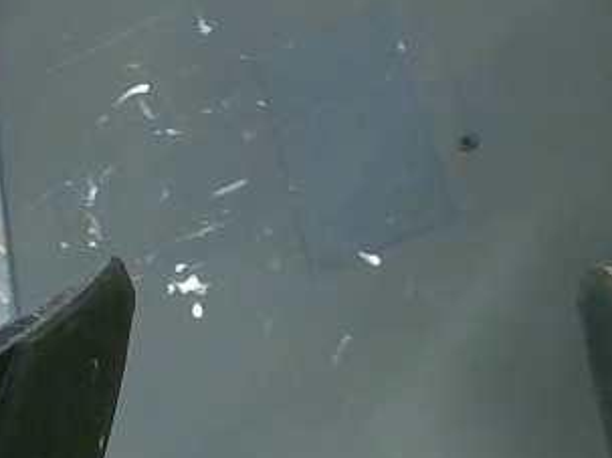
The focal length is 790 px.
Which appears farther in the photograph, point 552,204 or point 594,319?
point 552,204

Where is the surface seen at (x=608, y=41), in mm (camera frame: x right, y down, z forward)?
(87, -54, 217)

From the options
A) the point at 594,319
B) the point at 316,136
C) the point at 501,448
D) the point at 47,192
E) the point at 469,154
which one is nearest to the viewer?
the point at 594,319

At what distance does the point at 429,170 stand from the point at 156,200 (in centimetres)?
10.4

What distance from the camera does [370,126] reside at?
25.1 centimetres

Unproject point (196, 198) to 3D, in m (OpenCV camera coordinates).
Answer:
(-0.038, -0.011, 0.279)

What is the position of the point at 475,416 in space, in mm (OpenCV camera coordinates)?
(47, 51, 217)

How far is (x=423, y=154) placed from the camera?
0.240 meters

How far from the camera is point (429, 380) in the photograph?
0.226 metres

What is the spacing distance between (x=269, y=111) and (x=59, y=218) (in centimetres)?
9.7

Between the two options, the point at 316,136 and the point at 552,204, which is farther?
the point at 316,136

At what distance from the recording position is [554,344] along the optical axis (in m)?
0.210

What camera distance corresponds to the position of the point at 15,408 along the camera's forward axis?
10.4 centimetres

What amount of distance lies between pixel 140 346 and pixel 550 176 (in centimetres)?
14.9

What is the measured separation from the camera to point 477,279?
224 millimetres

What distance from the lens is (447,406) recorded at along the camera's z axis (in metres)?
0.222

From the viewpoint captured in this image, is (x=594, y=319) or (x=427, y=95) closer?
(x=594, y=319)

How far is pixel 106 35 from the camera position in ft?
1.041

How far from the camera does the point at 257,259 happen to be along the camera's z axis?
0.860ft

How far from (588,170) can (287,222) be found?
97 millimetres

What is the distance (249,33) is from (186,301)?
9.7 cm

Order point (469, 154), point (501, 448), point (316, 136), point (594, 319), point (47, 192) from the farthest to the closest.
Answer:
point (47, 192) → point (316, 136) → point (469, 154) → point (501, 448) → point (594, 319)

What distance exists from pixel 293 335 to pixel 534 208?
84 mm
